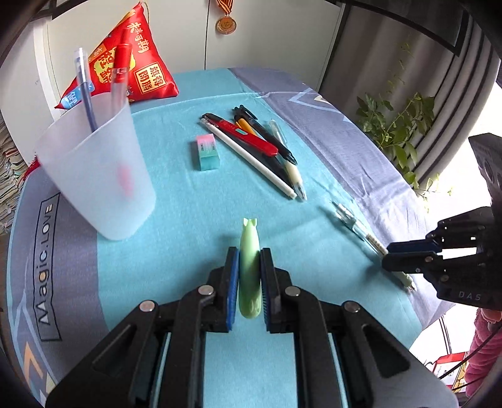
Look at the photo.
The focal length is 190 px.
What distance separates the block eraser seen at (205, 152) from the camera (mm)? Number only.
183
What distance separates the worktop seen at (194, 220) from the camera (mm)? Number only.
152
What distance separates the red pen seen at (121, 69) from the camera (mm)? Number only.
62
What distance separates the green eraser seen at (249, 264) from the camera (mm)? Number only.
111
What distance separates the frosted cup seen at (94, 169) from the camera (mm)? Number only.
77
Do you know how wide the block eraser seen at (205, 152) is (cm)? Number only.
1.9
